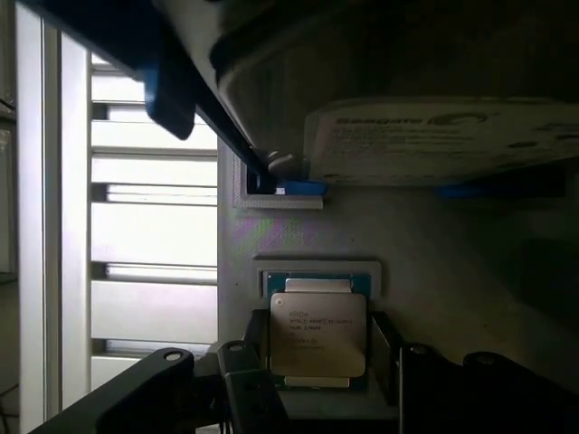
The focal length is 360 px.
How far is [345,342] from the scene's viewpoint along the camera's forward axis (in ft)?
0.490

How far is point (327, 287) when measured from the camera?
0.510ft

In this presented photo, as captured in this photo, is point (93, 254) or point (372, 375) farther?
point (93, 254)

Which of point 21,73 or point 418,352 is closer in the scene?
point 418,352

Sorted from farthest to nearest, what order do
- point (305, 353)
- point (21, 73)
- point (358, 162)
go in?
point (21, 73), point (305, 353), point (358, 162)

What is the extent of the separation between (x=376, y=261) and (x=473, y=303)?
5.3 centimetres

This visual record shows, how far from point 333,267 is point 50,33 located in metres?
0.179

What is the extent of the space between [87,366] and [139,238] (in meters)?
0.073

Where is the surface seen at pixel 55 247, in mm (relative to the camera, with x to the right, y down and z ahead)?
(-119, 13, 180)

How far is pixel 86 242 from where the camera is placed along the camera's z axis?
0.584 ft

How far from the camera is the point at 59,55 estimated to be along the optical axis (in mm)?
176

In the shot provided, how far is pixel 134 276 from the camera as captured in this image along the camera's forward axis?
0.590 feet

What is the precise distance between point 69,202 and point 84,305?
5.3 cm

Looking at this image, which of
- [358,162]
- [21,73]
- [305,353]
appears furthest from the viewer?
[21,73]

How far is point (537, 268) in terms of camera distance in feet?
0.513

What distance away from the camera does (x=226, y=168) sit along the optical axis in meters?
0.168

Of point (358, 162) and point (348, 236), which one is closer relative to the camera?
point (358, 162)

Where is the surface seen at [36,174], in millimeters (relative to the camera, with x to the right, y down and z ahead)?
(-125, -23, 175)

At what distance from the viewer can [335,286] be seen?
0.511ft

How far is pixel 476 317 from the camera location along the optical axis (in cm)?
16.6

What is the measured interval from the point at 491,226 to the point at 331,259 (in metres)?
0.076

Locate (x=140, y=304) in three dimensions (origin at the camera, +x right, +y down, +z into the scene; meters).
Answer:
(-0.075, 0.042, 0.179)

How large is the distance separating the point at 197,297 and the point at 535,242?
0.161 metres
